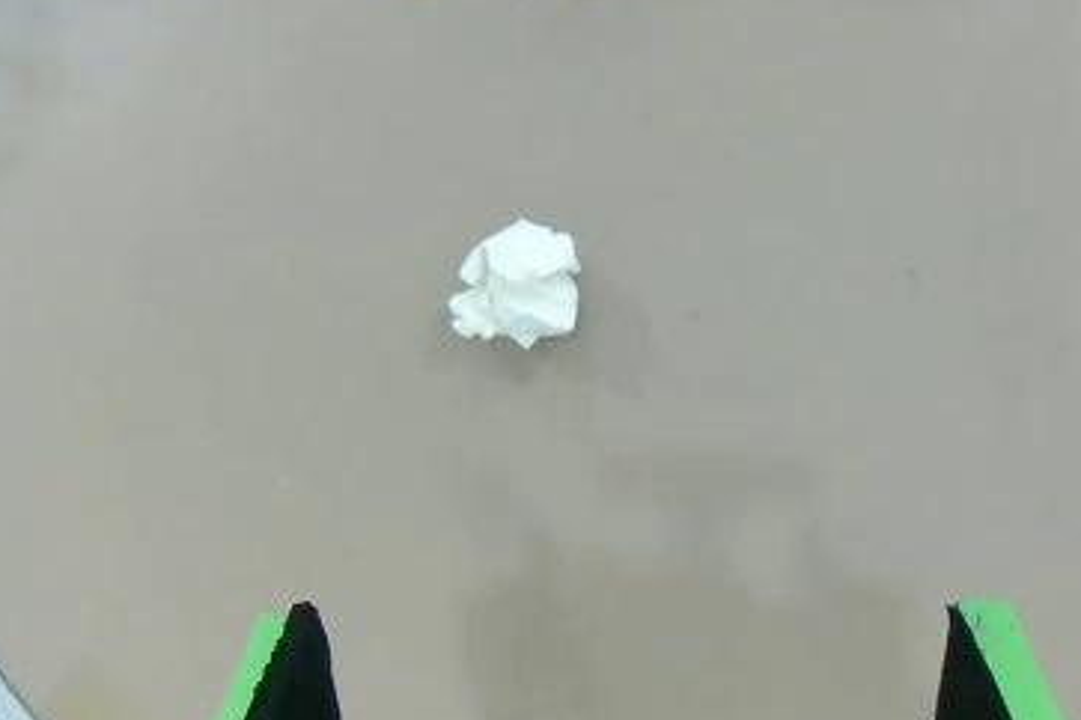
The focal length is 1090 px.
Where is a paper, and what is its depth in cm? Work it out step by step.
Pixel: (522, 290)
Edges: (512, 337), (518, 221)
Size in pixels = √((518 - 512)² + (337 - 221)²) = 116 px
Physical size ≈ 4.4 cm
Distance from the camera = focal length · physical size / size in pixels = 1090 · 4.4 / 116 = 41.3 cm
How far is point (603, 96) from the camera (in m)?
0.449
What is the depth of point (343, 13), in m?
0.463
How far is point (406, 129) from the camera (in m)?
0.449
